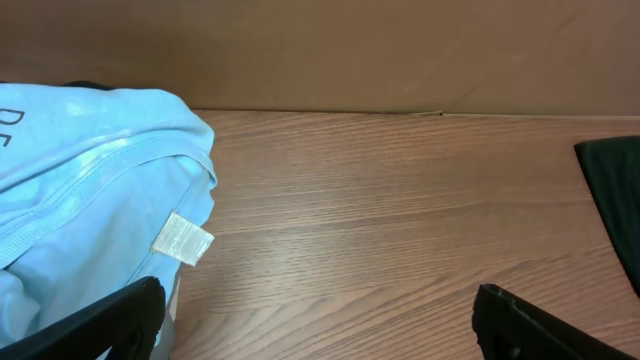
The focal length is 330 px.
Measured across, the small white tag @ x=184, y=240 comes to 2.6 cm.
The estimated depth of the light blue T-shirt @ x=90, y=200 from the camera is 20.7 cm.
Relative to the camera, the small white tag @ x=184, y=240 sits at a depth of 23.1 cm.
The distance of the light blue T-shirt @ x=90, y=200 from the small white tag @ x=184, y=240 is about 6.4 cm.
